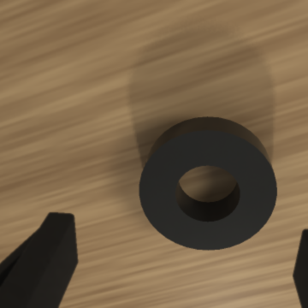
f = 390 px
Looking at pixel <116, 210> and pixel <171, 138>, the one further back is pixel <116, 210>.
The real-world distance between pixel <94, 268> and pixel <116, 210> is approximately 0.05 m.
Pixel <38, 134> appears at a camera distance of 0.21 m.
